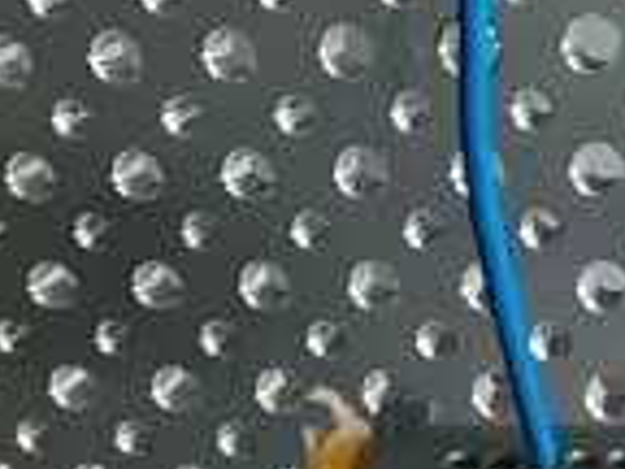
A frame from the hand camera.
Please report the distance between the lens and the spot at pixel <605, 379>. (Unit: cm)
21.8
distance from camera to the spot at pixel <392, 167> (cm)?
21.8
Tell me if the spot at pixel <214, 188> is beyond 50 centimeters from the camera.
no
